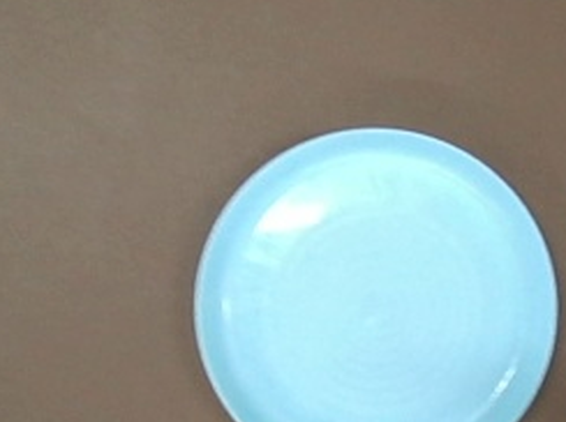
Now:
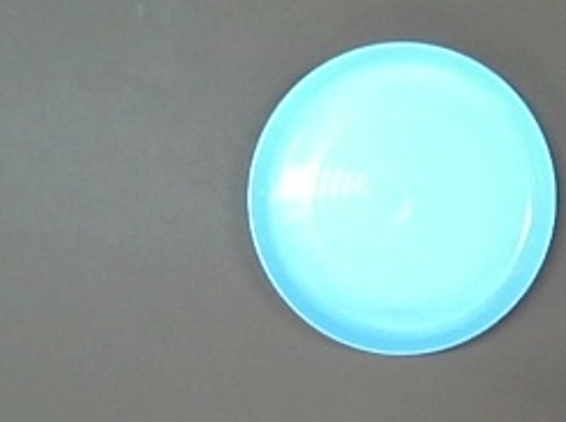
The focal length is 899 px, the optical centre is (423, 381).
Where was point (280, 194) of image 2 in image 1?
[236, 279]
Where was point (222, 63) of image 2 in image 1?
[190, 118]
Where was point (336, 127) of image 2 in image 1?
[312, 214]
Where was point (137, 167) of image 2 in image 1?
[71, 222]
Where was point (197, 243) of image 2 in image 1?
[130, 320]
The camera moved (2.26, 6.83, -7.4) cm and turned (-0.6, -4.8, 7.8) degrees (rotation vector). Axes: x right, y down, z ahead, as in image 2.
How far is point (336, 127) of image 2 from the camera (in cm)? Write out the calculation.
In image 1: (312, 214)
Lens distortion: small
With the camera's turn undone = (312, 214) rotated by (0.6, 4.8, -7.8) degrees = (365, 217)
Disparity in y = 217 - 127 = 90 px
Pixels from centre = 217 - 381 = -164 px
Depth = (focal length * move down - pixels from centre * move ahead) / disparity = (899 * 6.83 - (-164) * (-7.4)) / 90 = (6140.17 - 1213.6) / 90 = 4926.57 / 90 = 54.7 cm
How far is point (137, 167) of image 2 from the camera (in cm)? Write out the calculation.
In image 1: (71, 222)
Lens distortion: small
With the camera's turn undone = (71, 222) rotated by (0.6, 4.8, -7.8) degrees = (136, 260)
Disparity in y = 260 - 167 = 93 px
Pixels from centre = 260 - 381 = -121 px
Depth = (focal length * move down - pixels from centre * move ahead) / disparity = (899 * 6.83 - (-121) * (-7.4)) / 93 = (6140.17 - 895.4) / 93 = 5244.77 / 93 = 56.4 cm
